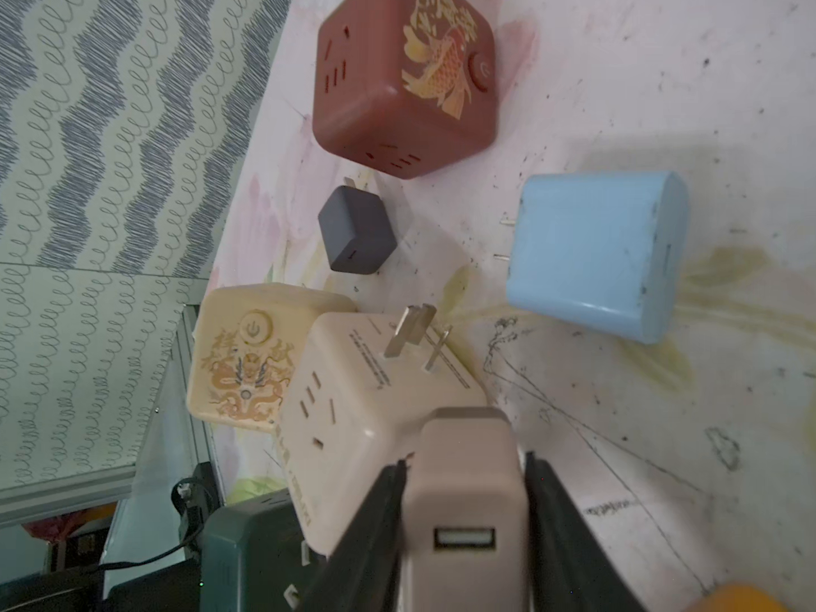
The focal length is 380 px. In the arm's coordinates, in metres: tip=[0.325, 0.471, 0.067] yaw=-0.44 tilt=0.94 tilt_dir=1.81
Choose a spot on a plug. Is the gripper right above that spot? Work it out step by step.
Plug: at (466, 493)
Spot straight below the gripper: (553, 450)
Offset right in the picture ≈ 0.012 m (measured parallel to the ground, though from here the point appears left of the landing spot)
Offset up in the picture ≈ 0.003 m
Picture right, in the arm's axes = (cos(yaw), sin(yaw)) = (cos(-0.44), sin(-0.44)) = (0.905, -0.426)
Picture up, in the arm's axes = (-sin(yaw), cos(yaw)) = (0.426, 0.905)
Move = offset right × picture right + offset up × picture up = 0.012 × (0.905, -0.426) + 0.003 × (0.426, 0.905) = (0.012, -0.002) m
Goal = tip + move = (0.325, 0.471) + (0.012, -0.002) = (0.337, 0.469) m
Distance to move = √(0.012² + (-0.002)²) = 0.012 m
Lined up (within 0.02 m)? 0.012 < 0.02, so yes
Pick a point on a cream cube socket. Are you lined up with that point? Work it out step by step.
Cream cube socket: at (357, 405)
Spot straight below the gripper: (553, 450)
Offset right in the picture ≈ -0.036 m
Offset up in the picture ≈ 0.015 m
Picture right, in the arm's axes = (cos(yaw), sin(yaw)) = (cos(-0.44), sin(-0.44)) = (0.905, -0.426)
Picture up, in the arm's axes = (-sin(yaw), cos(yaw)) = (0.426, 0.905)
Move = offset right × picture right + offset up × picture up = -0.036 × (0.905, -0.426) + 0.015 × (0.426, 0.905) = (-0.026, 0.029) m
Goal = tip + move = (0.325, 0.471) + (-0.026, 0.029) = (0.299, 0.500) m
Distance to move = √((-0.026)² + 0.029²) = 0.039 m
Lined up (within 0.02 m)? 0.039 ≥ 0.02, so no
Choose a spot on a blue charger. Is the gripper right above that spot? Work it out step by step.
Blue charger: at (597, 252)
Spot straight below the gripper: (553, 450)
Offset right in the picture ≈ 0.032 m
Offset up in the picture ≈ 0.055 m
Picture right, in the arm's axes = (cos(yaw), sin(yaw)) = (cos(-0.44), sin(-0.44)) = (0.905, -0.426)
Picture up, in the arm's axes = (-sin(yaw), cos(yaw)) = (0.426, 0.905)
Move = offset right × picture right + offset up × picture up = 0.032 × (0.905, -0.426) + 0.055 × (0.426, 0.905) = (0.052, 0.036) m
Goal = tip + move = (0.325, 0.471) + (0.052, 0.036) = (0.377, 0.507) m
Distance to move = √(0.052² + 0.036²) = 0.063 m
Lined up (within 0.02 m)? 0.063 ≥ 0.02, so no
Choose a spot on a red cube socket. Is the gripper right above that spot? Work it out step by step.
Red cube socket: at (404, 65)
Spot straight below the gripper: (553, 450)
Offset right in the picture ≈ -0.019 m
Offset up in the picture ≈ 0.117 m
Picture right, in the arm's axes = (cos(yaw), sin(yaw)) = (cos(-0.44), sin(-0.44)) = (0.905, -0.426)
Picture up, in the arm's axes = (-sin(yaw), cos(yaw)) = (0.426, 0.905)
Move = offset right × picture right + offset up × picture up = -0.019 × (0.905, -0.426) + 0.117 × (0.426, 0.905) = (0.033, 0.114) m
Goal = tip + move = (0.325, 0.471) + (0.033, 0.114) = (0.358, 0.585) m
Distance to move = √(0.033² + 0.114²) = 0.119 m
Lined up (within 0.02 m)? 0.119 ≥ 0.02, so no
